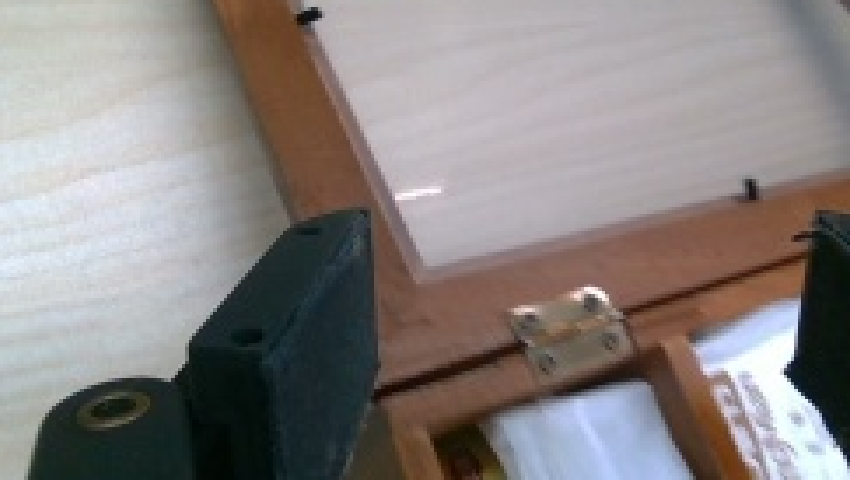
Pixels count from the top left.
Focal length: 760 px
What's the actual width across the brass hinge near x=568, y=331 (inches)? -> The brass hinge near x=568, y=331 has a width of 0.6 inches.
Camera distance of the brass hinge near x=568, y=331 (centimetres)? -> The estimated depth of the brass hinge near x=568, y=331 from the camera is 15.7 centimetres.
